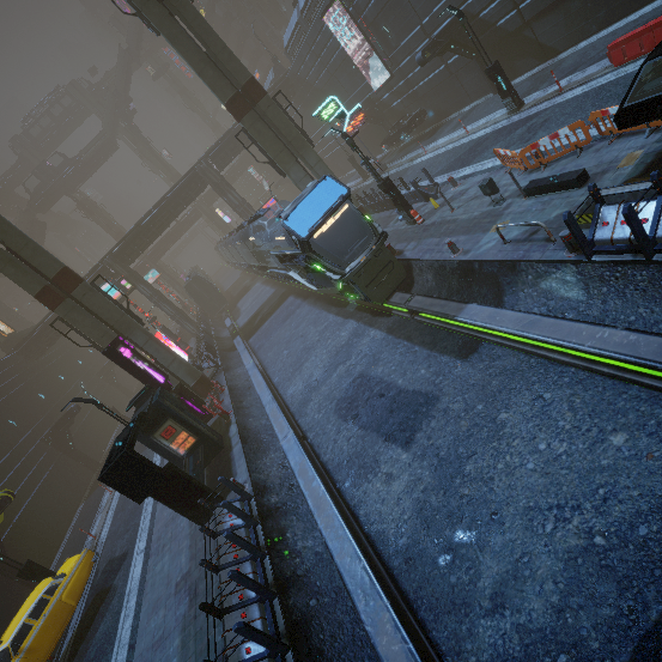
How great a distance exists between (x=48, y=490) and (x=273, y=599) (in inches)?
1024

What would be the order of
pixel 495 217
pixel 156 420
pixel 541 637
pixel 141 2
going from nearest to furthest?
pixel 541 637 → pixel 495 217 → pixel 156 420 → pixel 141 2

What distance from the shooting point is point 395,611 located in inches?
263

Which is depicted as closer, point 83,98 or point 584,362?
point 584,362

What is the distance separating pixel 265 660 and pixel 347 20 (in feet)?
119

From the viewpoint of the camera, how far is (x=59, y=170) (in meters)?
62.3

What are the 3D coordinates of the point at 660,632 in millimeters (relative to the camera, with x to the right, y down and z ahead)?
(4148, 3814, 4993)

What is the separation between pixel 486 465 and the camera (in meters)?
8.27

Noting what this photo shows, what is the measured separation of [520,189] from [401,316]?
5.79m

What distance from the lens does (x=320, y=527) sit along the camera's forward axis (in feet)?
30.5

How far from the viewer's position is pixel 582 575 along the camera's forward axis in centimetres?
591

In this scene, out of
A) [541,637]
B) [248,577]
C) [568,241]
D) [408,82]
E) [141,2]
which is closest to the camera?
[541,637]

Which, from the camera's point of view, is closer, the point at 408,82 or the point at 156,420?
the point at 156,420

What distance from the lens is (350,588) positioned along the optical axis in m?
7.57

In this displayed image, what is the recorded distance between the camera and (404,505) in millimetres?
8985

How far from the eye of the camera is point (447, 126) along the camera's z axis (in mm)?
27302

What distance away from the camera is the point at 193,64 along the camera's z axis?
1936cm

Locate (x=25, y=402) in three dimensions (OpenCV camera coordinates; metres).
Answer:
(-26.21, 6.17, 31.77)

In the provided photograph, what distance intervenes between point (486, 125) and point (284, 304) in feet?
56.8

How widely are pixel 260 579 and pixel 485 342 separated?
8.30 m

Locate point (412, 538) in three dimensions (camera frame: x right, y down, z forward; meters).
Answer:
(1.73, 4.44, 8.26)

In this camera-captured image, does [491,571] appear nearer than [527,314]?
Yes

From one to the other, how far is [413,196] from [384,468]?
576 inches
